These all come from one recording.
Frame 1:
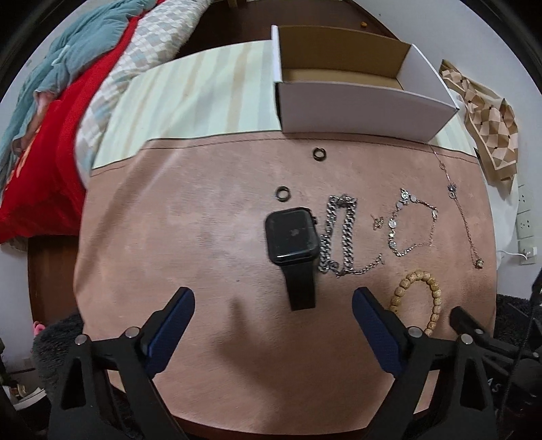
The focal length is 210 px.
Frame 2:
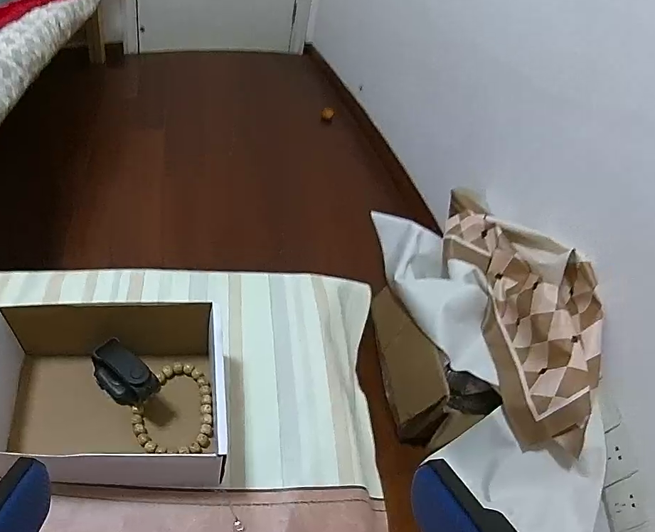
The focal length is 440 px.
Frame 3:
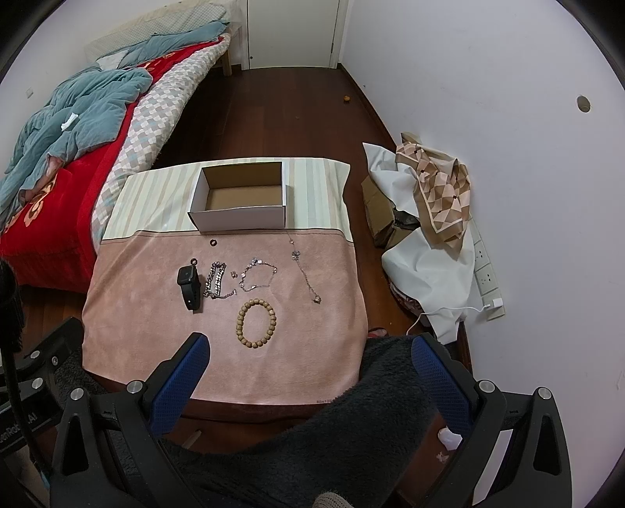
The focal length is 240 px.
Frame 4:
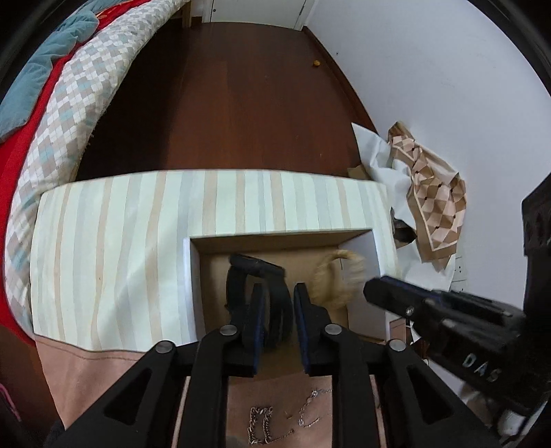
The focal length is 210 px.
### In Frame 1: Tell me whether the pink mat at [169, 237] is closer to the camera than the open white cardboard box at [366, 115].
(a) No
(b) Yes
a

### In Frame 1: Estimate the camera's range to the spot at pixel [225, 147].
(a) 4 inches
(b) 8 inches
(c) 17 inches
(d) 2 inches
b

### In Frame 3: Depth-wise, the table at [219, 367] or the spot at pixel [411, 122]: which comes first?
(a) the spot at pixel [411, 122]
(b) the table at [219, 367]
b

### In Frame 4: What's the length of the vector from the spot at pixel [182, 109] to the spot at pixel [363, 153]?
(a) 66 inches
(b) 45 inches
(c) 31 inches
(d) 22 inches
c

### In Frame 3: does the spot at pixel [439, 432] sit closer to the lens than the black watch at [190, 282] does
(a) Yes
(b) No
b

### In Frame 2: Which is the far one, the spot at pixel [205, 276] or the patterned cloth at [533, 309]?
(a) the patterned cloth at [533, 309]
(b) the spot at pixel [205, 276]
a

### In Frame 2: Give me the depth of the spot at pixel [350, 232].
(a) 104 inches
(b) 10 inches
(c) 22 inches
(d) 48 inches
d

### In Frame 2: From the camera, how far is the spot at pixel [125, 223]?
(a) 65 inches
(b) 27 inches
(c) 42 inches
c

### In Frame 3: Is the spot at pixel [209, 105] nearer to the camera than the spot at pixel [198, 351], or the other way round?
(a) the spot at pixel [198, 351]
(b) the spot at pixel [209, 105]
a

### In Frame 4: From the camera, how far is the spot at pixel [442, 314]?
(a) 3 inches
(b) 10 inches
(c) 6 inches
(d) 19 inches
a

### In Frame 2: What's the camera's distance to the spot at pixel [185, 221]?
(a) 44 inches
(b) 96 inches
a

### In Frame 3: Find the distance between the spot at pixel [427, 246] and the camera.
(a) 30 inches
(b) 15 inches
a

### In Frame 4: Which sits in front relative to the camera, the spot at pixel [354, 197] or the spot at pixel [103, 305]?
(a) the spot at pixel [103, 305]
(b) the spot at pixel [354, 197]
a

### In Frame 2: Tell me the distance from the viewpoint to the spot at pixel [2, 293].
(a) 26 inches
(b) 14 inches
b

